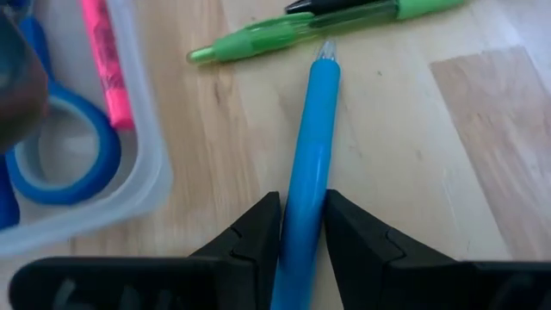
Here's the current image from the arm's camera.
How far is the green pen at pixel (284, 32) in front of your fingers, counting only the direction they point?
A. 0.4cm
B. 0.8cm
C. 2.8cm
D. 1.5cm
C
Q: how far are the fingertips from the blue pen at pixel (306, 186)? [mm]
18mm.
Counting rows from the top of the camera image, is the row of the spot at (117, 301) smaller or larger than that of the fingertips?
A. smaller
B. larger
B
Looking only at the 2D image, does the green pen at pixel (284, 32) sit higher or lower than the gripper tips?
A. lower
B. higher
B
